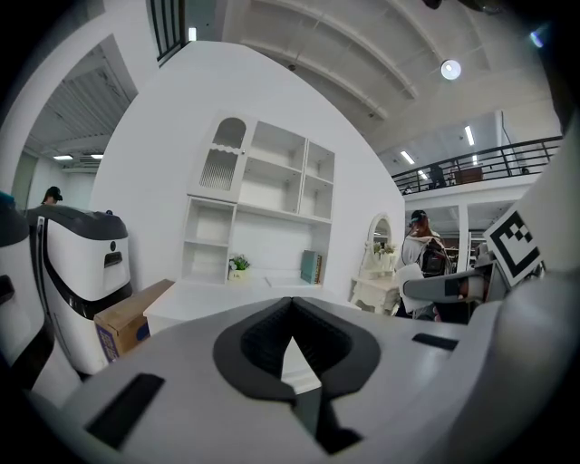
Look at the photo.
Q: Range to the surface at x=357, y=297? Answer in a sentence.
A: From the viewpoint of this photo, the surface at x=357, y=297 is 137 cm away.
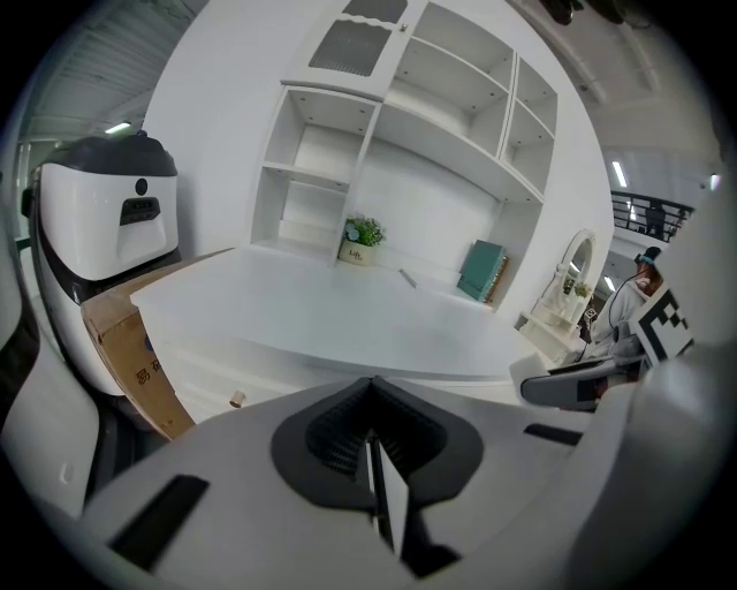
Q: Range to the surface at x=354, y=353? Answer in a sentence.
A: From the viewpoint of this photo, the surface at x=354, y=353 is 21 cm away.
